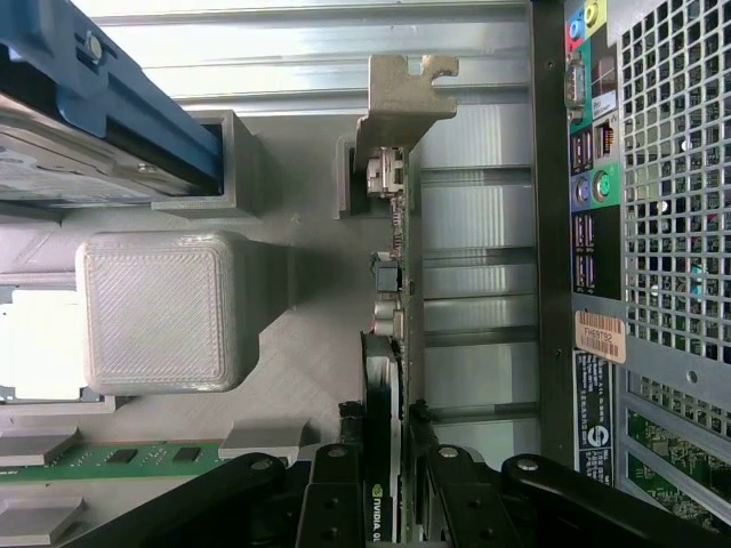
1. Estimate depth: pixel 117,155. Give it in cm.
Looks like 11.3cm.
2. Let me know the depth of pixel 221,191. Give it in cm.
Approximately 17.9cm.
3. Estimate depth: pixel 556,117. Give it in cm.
The depth is 20.3cm.
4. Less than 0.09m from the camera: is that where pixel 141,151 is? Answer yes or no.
No
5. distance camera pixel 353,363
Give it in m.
About 0.220m from the camera.
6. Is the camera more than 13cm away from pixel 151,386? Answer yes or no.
No
